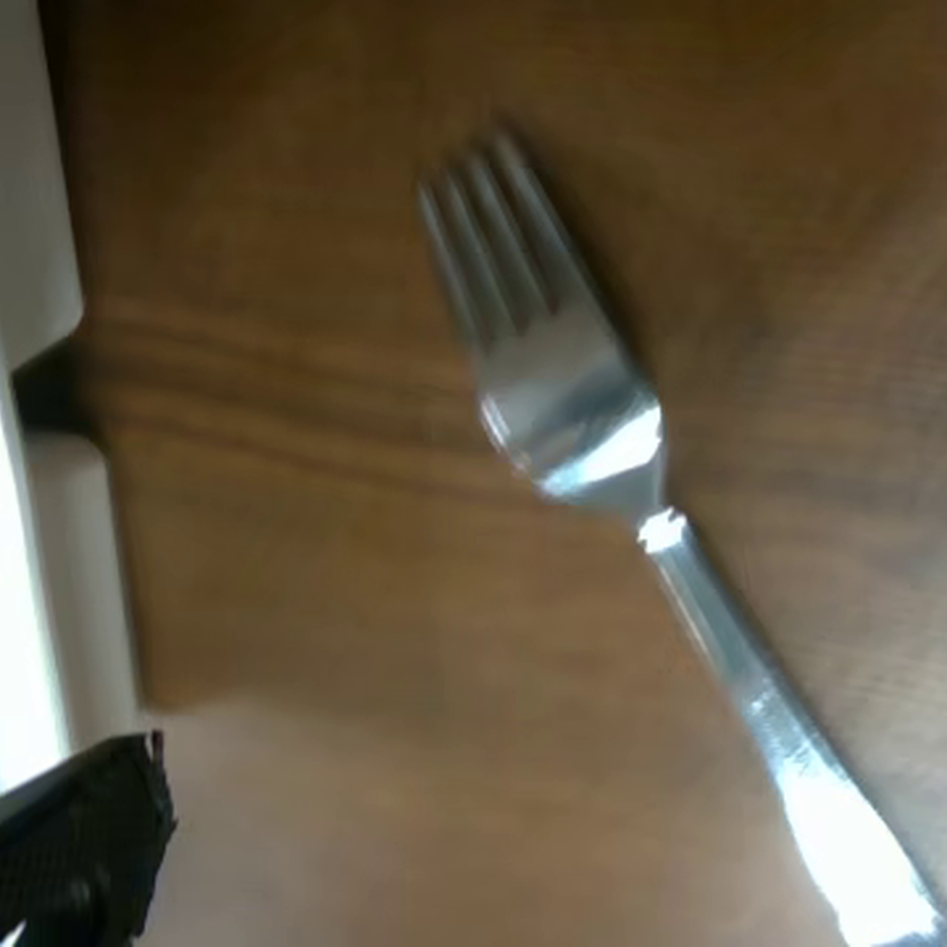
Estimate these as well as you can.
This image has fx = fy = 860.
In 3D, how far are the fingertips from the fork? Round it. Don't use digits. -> Seven centimetres.
